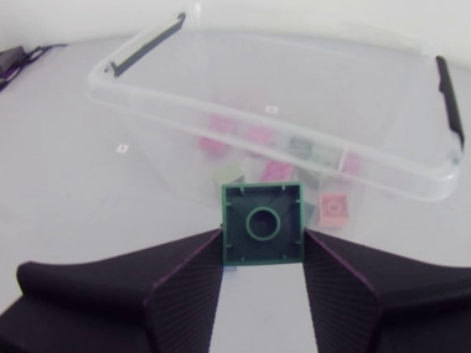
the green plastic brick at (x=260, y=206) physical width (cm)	2.9
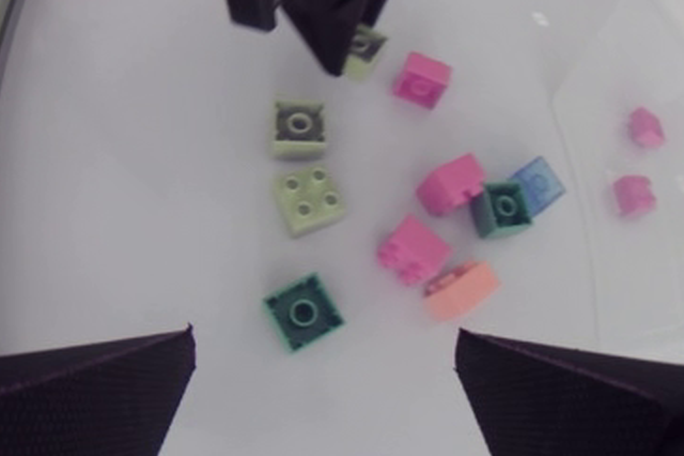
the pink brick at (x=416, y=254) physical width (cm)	3.2
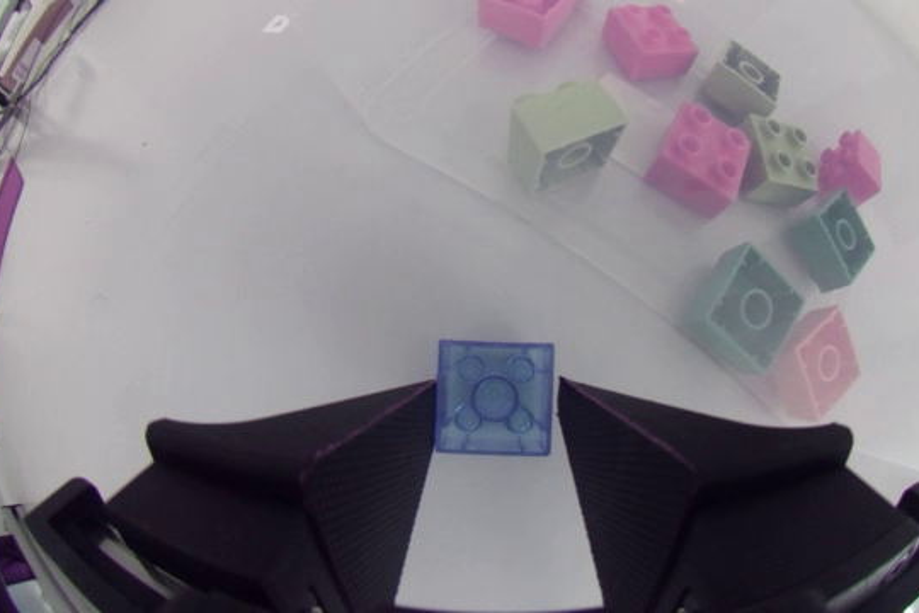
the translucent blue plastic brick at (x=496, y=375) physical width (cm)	3.4
